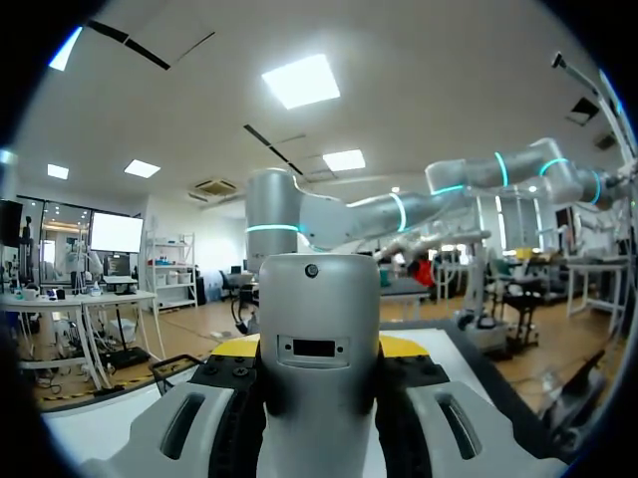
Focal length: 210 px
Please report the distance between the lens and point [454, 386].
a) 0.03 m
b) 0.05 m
b

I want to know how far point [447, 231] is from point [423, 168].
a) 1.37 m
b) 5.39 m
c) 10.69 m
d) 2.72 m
d

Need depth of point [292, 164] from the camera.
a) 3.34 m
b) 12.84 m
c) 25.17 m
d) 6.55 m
a

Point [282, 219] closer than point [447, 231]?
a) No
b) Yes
b

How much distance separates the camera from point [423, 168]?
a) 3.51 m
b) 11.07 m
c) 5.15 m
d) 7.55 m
a

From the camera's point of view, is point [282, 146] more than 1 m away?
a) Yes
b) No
a

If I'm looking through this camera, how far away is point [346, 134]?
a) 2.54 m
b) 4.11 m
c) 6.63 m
a

